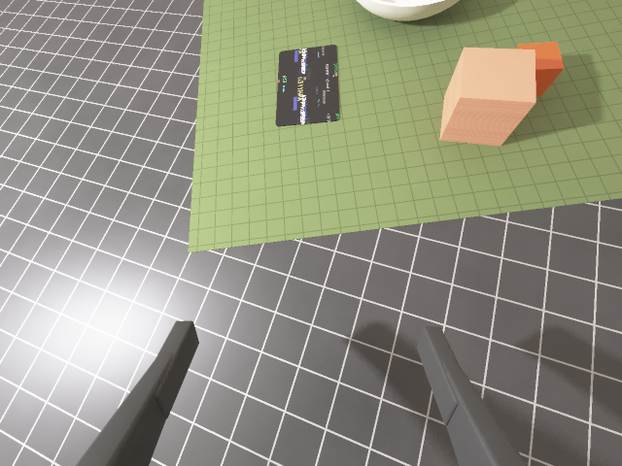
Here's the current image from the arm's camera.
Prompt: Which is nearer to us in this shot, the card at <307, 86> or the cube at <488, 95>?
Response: cube

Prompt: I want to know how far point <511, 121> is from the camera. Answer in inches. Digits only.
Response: 7.2

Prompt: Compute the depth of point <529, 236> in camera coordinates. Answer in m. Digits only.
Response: 0.182

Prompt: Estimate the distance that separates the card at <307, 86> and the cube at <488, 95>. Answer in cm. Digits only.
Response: 14.1

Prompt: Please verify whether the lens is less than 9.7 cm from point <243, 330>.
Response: no

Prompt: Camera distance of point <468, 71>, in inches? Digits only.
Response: 7.0

